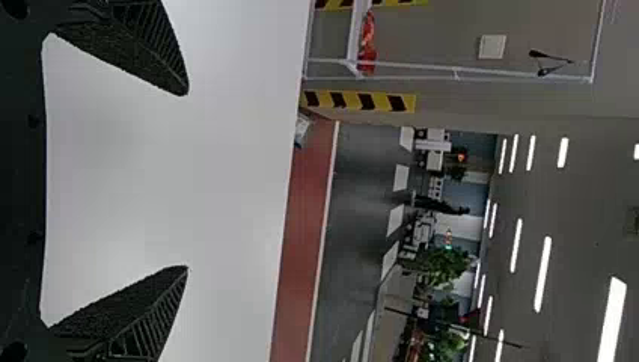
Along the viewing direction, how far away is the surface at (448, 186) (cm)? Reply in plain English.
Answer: Maybe 1263 cm.
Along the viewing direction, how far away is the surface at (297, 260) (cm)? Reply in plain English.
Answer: Maybe 280 cm.
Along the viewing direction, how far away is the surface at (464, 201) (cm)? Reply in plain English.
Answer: Maybe 1248 cm.
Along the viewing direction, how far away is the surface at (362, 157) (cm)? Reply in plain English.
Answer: Maybe 416 cm.
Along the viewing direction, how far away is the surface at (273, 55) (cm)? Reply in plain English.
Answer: Maybe 45 cm.
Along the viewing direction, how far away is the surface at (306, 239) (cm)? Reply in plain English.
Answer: Maybe 290 cm.
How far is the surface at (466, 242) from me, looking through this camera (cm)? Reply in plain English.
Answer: The depth is 1233 cm.
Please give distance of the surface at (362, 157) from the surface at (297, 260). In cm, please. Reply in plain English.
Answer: Around 182 cm, point to point.
